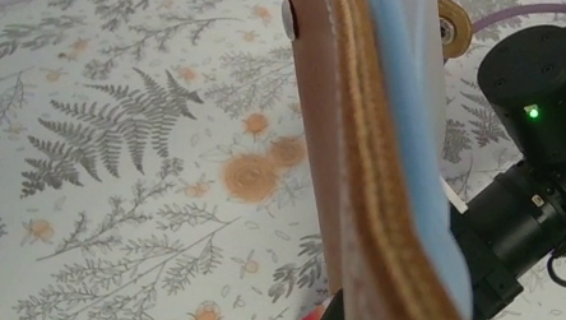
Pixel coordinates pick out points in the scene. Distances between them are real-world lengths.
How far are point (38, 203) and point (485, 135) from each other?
1.279ft

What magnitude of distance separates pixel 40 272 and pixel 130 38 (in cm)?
22.8

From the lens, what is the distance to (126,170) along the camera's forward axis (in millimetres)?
457

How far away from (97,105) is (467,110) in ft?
1.132

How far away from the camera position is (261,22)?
572 millimetres

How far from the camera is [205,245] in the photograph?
0.430 metres

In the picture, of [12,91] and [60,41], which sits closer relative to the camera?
[12,91]

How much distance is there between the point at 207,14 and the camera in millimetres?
567

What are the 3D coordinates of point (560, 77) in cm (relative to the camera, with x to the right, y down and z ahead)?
(14.0, -4.2, 26.0)

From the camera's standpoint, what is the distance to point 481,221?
325 mm

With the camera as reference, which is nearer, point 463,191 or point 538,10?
point 463,191

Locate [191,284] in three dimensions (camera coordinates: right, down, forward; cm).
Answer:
(-6.2, 8.7, 41.2)

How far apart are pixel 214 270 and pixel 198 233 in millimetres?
32

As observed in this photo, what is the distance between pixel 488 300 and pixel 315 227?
0.578 feet

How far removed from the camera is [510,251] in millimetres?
316

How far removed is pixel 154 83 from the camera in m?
0.509

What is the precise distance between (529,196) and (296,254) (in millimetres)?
187

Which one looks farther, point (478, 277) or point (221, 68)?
point (221, 68)

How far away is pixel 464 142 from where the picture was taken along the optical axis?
0.522 m

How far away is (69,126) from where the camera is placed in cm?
47.2

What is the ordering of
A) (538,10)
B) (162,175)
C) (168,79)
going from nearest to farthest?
(162,175)
(168,79)
(538,10)

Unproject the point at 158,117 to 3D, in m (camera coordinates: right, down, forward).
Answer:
(-0.102, -0.036, 0.488)

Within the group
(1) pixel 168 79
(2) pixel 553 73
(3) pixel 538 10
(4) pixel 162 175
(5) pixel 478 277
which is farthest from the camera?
(3) pixel 538 10
